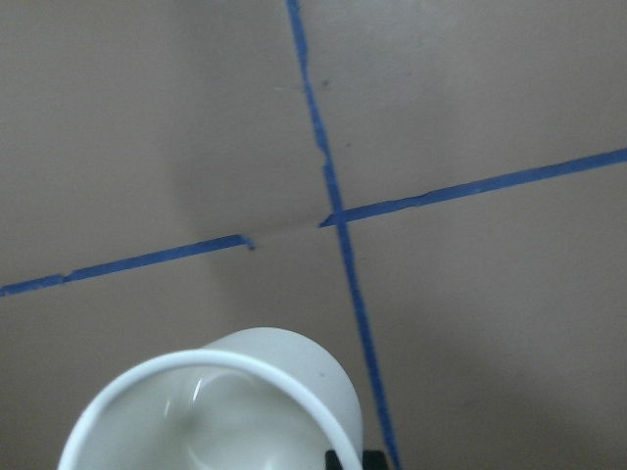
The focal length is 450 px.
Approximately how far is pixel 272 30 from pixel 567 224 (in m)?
0.28

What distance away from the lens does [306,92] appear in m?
0.38

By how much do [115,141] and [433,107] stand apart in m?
0.28

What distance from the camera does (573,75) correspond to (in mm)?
345

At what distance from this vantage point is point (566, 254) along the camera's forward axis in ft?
1.16

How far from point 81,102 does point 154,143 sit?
8.1cm

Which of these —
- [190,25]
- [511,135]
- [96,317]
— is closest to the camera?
[511,135]

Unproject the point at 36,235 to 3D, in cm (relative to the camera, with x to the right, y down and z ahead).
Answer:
(-26.3, 0.2, 42.7)

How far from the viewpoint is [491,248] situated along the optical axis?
1.184ft

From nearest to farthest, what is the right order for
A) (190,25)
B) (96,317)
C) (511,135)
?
(511,135), (190,25), (96,317)

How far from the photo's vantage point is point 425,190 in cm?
36.7

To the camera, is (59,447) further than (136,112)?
Yes

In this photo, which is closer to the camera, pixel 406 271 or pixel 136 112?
pixel 406 271

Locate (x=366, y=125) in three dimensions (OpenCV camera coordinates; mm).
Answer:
(43, -89, 373)

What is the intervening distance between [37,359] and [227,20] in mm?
362

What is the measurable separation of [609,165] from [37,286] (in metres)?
0.51

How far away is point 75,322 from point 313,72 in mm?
315

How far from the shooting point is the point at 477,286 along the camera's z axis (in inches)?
14.33

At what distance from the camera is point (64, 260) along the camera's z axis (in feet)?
1.39

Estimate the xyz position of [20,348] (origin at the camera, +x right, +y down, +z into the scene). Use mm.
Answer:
(-284, 111, 436)

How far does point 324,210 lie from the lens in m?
0.38

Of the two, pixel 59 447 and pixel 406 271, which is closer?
pixel 406 271

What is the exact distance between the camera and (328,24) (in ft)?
1.23
